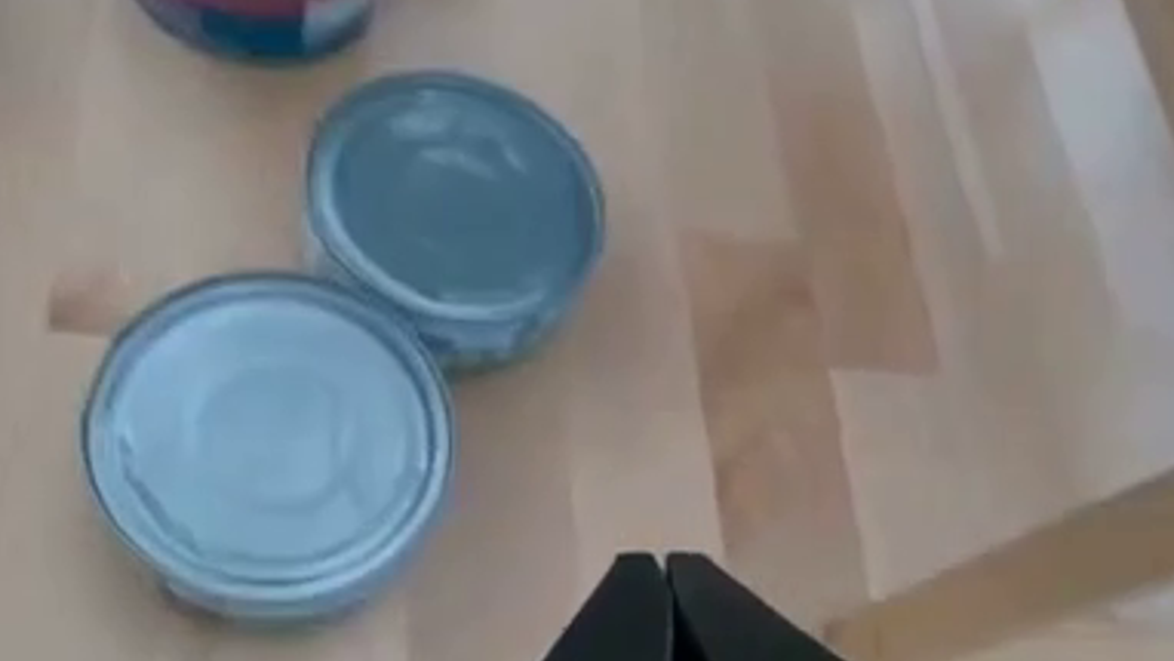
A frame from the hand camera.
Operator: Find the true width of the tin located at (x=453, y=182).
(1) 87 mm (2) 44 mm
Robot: 1
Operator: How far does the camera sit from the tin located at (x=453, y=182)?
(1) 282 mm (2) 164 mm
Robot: 1
